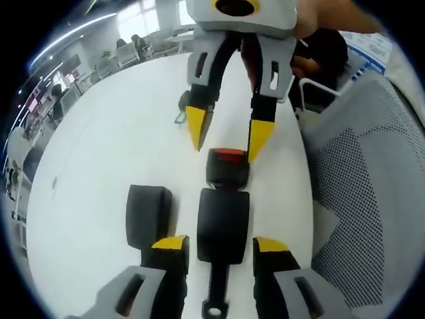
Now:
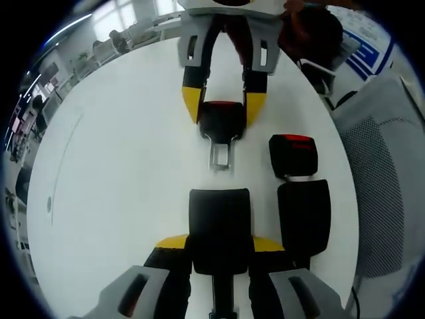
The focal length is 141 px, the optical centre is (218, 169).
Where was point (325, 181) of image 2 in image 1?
[246, 193]
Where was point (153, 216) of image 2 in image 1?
[119, 197]
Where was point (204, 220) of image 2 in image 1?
[137, 201]
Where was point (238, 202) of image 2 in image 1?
[160, 194]
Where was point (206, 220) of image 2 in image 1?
[138, 201]
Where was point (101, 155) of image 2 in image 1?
[100, 151]
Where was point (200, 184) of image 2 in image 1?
[152, 181]
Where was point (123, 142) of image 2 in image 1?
[116, 144]
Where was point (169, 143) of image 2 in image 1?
[142, 149]
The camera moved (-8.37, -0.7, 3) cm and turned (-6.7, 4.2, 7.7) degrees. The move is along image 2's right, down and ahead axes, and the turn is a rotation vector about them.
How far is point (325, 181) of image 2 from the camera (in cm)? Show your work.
Match in image 1: (246, 193)
Lens distortion: too large to triangulate
Depth ≈ 10.7 cm
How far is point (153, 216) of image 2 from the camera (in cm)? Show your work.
Match in image 1: (119, 197)
Lens distortion: too large to triangulate
Depth ≈ 12.9 cm
